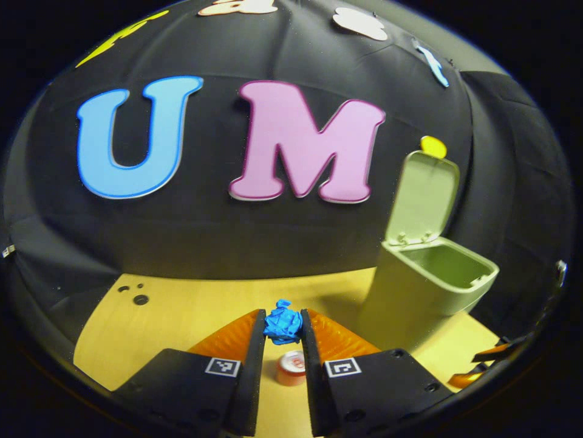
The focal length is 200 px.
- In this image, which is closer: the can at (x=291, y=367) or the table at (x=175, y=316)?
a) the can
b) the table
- a)
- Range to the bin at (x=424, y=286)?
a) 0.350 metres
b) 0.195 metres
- b)
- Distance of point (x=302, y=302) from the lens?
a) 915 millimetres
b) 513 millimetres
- b)
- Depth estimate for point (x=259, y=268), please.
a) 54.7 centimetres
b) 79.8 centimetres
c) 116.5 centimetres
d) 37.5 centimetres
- a)
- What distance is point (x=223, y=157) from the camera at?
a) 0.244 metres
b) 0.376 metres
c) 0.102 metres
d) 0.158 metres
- b)
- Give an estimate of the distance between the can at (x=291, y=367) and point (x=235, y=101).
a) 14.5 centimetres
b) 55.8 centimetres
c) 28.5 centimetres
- b)
